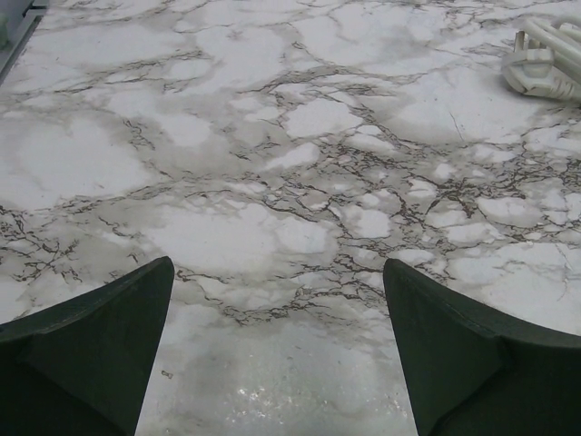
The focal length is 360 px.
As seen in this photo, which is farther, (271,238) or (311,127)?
(311,127)

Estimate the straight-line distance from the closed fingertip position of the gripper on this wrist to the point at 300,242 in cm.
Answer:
7.0

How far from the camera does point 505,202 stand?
232 millimetres

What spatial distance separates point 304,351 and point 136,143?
7.50 inches

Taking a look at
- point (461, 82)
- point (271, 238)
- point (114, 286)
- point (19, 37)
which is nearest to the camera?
point (114, 286)

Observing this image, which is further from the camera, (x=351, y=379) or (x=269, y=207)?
(x=269, y=207)

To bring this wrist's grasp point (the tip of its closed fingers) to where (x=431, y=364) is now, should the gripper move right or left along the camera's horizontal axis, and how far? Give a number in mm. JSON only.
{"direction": "right", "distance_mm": 46}

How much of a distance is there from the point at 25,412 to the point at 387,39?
357 millimetres

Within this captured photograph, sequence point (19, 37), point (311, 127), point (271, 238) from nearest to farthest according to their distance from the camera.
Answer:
point (271, 238)
point (311, 127)
point (19, 37)

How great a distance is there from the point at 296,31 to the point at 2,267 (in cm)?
29.9

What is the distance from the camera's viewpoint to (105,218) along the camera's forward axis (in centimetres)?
22.7

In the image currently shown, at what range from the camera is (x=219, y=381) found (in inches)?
6.99

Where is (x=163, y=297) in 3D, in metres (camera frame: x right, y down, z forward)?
(-0.051, 0.029, 0.139)

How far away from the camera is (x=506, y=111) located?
0.28 metres

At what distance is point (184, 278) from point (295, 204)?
0.08 m

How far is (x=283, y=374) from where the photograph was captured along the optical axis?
0.587ft

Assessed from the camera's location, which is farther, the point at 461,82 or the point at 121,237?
the point at 461,82

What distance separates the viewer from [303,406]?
17.2 centimetres

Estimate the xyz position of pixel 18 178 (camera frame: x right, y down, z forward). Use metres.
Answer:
(-0.191, -0.031, 0.244)

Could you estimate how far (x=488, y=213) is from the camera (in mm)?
228

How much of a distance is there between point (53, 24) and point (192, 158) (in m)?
0.24

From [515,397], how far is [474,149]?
229 mm

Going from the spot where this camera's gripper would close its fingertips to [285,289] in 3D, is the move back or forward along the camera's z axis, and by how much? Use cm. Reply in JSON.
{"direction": "forward", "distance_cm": 5.3}

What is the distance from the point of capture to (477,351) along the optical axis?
0.08m

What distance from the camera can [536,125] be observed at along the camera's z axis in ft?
0.88

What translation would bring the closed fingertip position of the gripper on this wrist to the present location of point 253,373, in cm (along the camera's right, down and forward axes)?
(-1.3, 5.8, 3.0)

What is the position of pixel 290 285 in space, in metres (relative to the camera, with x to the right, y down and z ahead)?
(-0.001, 0.036, 0.203)
